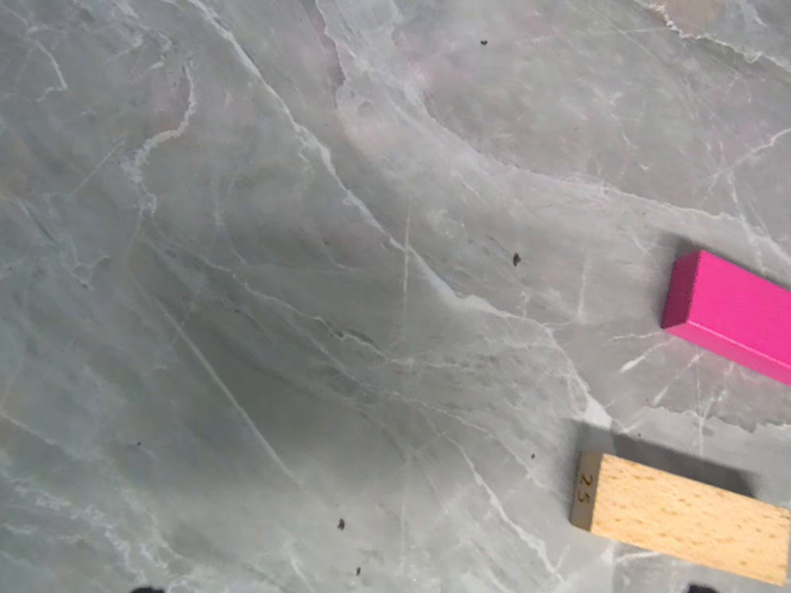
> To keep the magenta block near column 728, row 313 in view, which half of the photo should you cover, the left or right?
left
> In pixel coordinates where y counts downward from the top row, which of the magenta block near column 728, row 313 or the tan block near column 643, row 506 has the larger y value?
the tan block
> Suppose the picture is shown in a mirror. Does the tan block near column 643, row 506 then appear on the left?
yes
